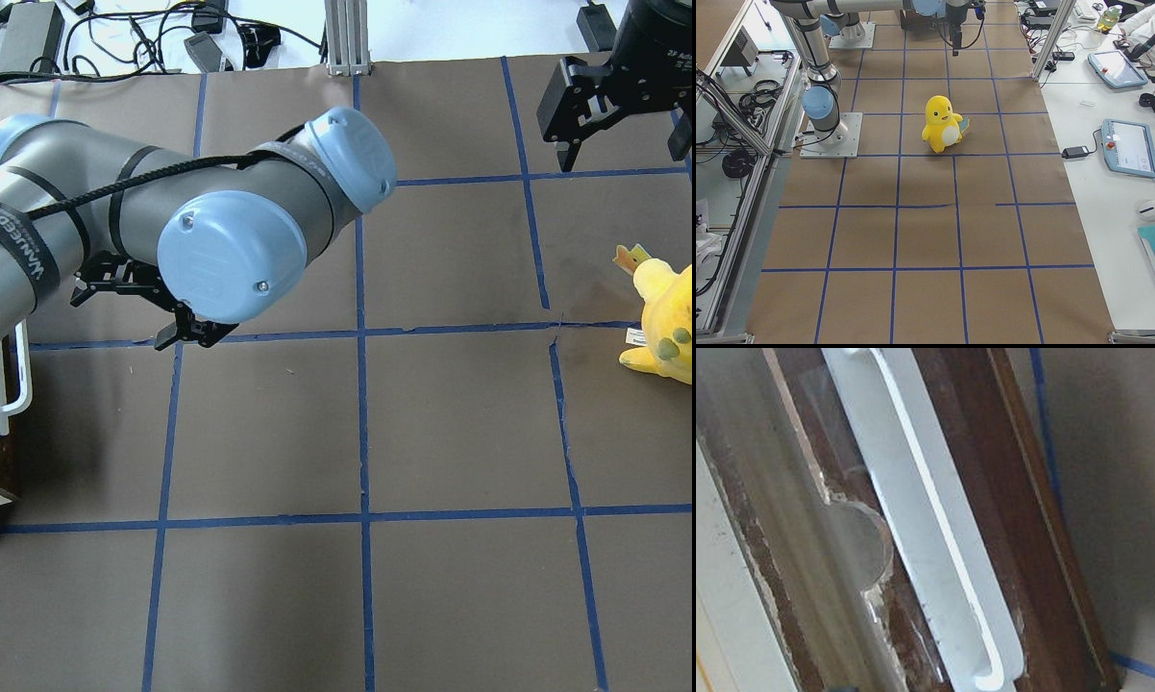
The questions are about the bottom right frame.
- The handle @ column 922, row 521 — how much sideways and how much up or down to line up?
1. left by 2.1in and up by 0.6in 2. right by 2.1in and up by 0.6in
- 1
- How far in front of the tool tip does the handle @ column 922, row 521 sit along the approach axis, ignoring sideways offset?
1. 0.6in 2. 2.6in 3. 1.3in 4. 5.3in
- 4
